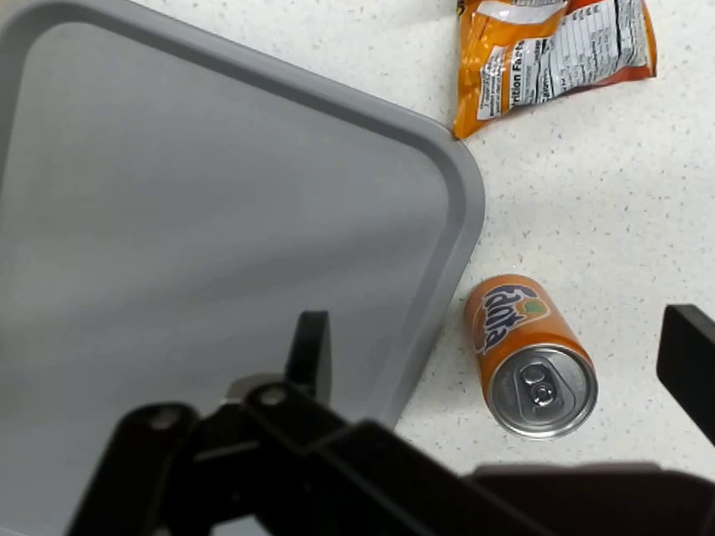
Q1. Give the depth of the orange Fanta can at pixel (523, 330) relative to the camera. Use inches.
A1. Approximately 12.0 in.

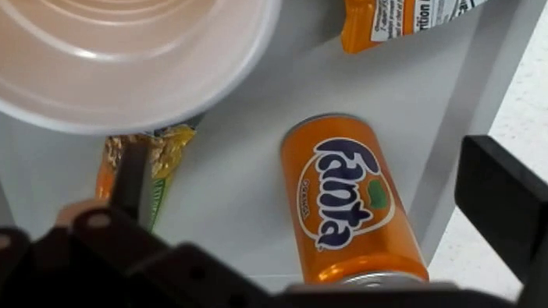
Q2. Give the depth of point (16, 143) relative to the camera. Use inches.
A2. Approximately 12.6 in.

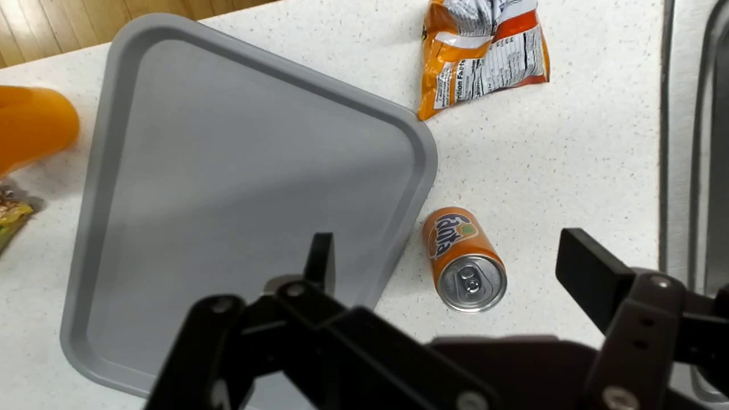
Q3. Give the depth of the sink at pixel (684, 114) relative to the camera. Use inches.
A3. Approximately 14.8 in.

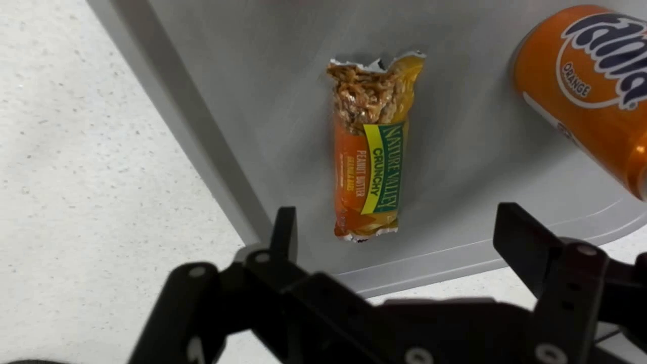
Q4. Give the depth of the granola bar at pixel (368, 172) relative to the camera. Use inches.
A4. Approximately 8.5 in.

